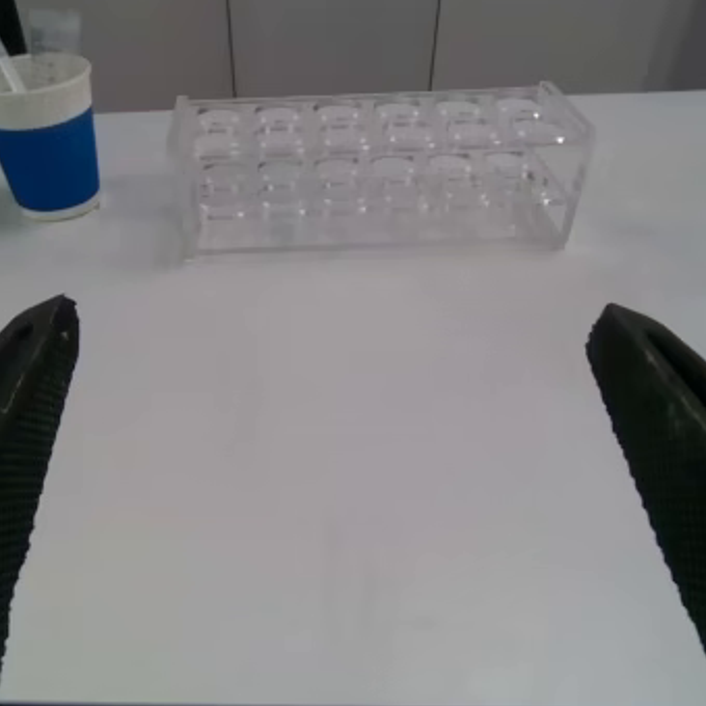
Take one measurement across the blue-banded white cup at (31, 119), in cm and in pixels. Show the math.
Real span ≈ 10.6 cm
Endpoints: (26, 56), (39, 219)
Apparent span = √((39 − 26)² + (219 − 56)²) = 164 px
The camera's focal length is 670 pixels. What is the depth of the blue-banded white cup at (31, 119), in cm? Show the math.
Distance = focal length × real span ÷ apparent span = 670 × 10.6 ÷ 164 = 43.3 cm
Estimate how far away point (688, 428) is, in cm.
9.1
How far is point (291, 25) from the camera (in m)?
1.299
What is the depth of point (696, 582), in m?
0.087
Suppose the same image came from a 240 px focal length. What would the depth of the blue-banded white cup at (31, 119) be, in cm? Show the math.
Distance = focal length × real span ÷ apparent span = 240 × 10.6 ÷ 164 = 15.5 cm
